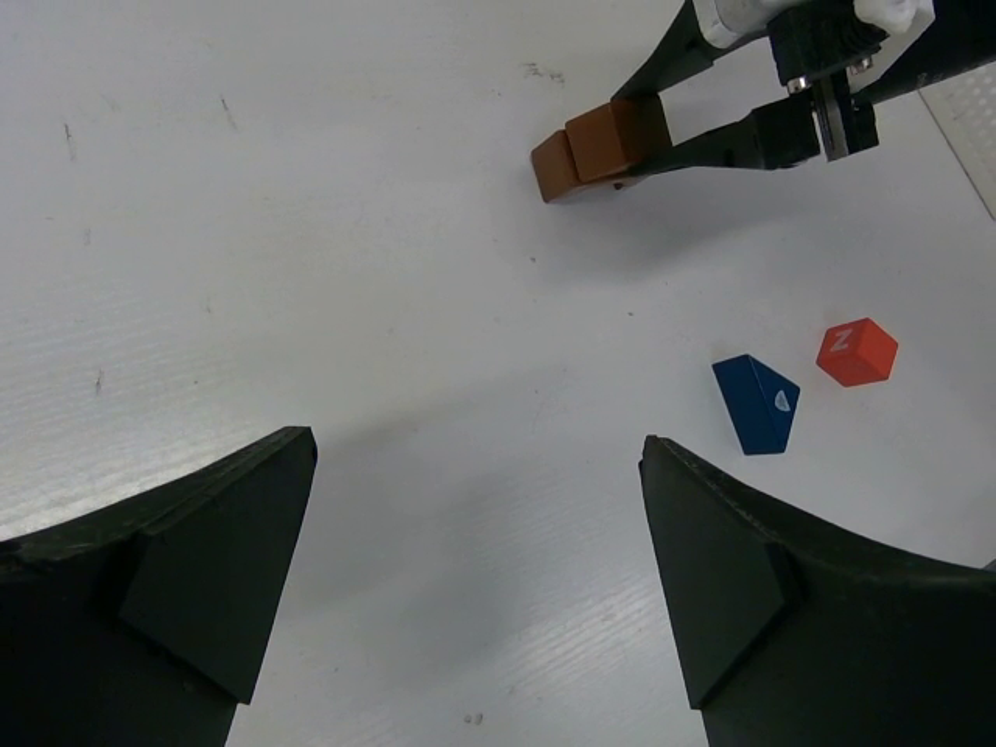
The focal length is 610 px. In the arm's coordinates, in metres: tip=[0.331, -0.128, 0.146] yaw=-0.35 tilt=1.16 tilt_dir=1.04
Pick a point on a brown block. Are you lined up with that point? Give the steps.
Brown block: pixel (620, 133)
Going straight down, the gripper lands at: (370, 483)
Offset right in the picture ≈ 0.097 m
Offset up in the picture ≈ 0.162 m
Picture right, in the arm's axes = (cos(yaw), sin(yaw)) = (cos(-0.35), sin(-0.35)) = (0.939, -0.343)
Picture up, in the arm's axes = (-sin(yaw), cos(yaw)) = (0.343, 0.939)
Move = offset right * picture right + offset up * picture up = 0.097 * (0.939, -0.343) + 0.162 * (0.343, 0.939) = (0.147, 0.119) m
Target = tip + move = (0.331, -0.128) + (0.147, 0.119) = (0.478, -0.009) m
Length of the move = sqrt(0.147^2 + 0.119^2) = 0.189 m
Lined up (within 0.02 m)? 0.189 >= 0.02, so no
